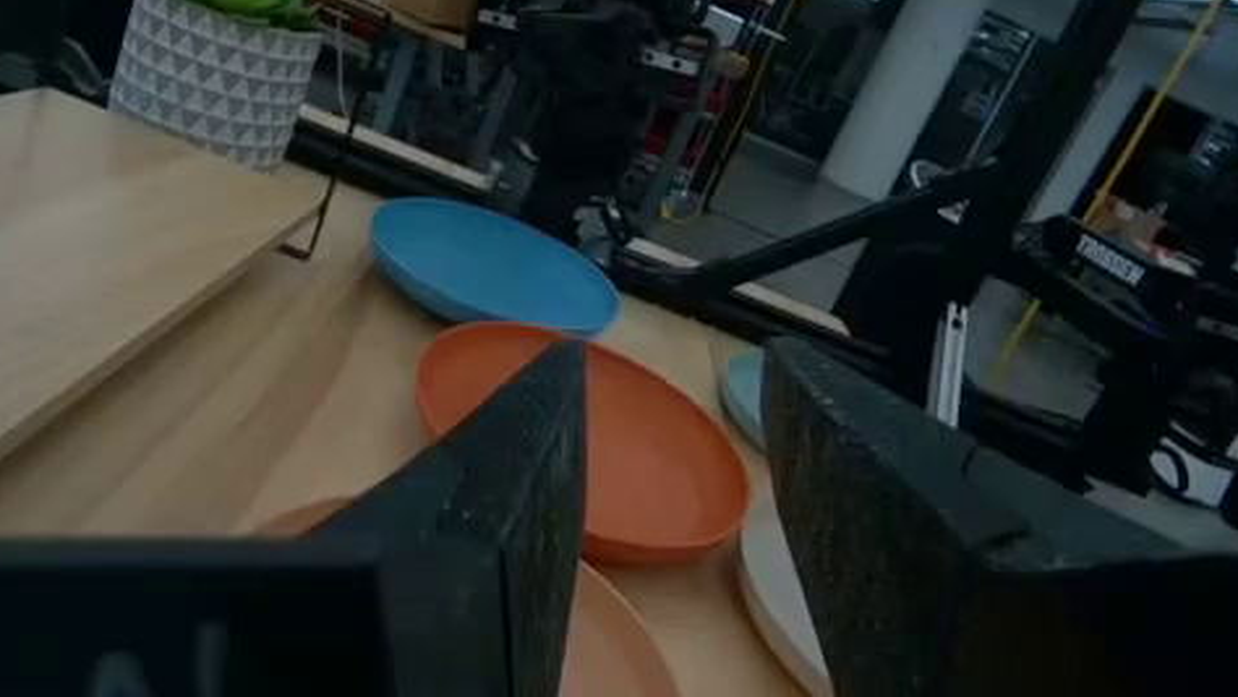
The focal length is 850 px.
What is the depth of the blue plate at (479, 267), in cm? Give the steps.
Actual size ~ 18.4 cm
Edge pixels: (375, 245), (618, 294)
Size in pixels = sqrt((618 - 375)**2 + (294 - 245)**2) = 248 px
Depth = focal length * actual size / size in pixels = 850 * 18.4 / 248 = 63.1 cm
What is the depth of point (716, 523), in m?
0.46
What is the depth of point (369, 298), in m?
0.57
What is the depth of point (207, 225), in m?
0.46
